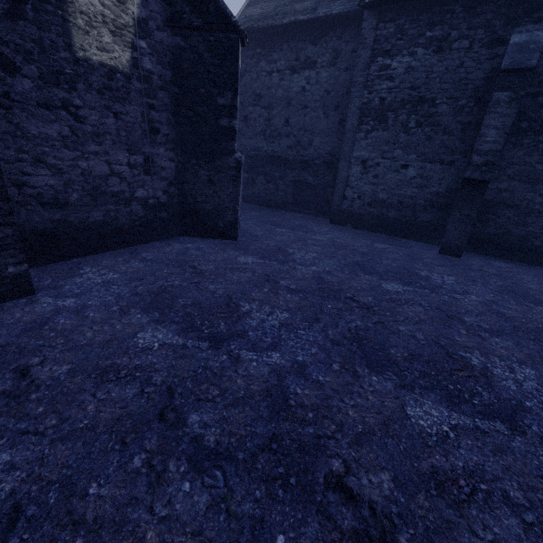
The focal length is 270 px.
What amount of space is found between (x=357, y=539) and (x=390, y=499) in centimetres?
41

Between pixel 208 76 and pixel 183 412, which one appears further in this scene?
pixel 208 76

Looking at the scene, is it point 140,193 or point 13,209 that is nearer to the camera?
point 13,209

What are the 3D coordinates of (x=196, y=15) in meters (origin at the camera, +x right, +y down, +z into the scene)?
(-1.62, -5.54, 5.88)

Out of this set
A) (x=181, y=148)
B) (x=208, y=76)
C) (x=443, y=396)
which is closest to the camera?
(x=443, y=396)

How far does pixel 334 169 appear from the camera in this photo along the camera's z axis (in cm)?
1131

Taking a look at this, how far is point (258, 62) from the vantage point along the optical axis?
11703 mm

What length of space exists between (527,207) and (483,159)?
7.01 feet

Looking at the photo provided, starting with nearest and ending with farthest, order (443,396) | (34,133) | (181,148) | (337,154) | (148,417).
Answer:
(148,417), (443,396), (34,133), (181,148), (337,154)

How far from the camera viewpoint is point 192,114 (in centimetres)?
664

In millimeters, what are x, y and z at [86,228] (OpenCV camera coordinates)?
(-3911, -908, 5754)

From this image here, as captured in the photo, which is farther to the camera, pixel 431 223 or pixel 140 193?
pixel 431 223

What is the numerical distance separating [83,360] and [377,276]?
566cm

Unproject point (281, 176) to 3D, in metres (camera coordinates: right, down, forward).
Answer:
(0.46, -4.45, 12.67)

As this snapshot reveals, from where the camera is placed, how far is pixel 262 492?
2029 millimetres

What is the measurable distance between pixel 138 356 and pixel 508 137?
414 inches

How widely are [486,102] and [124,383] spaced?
10.8m

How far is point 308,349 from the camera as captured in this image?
3.62 metres

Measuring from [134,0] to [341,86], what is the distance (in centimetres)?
744

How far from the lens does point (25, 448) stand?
7.14 ft

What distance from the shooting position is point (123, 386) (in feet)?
9.23

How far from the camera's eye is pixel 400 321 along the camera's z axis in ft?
14.7

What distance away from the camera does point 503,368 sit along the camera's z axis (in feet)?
11.8
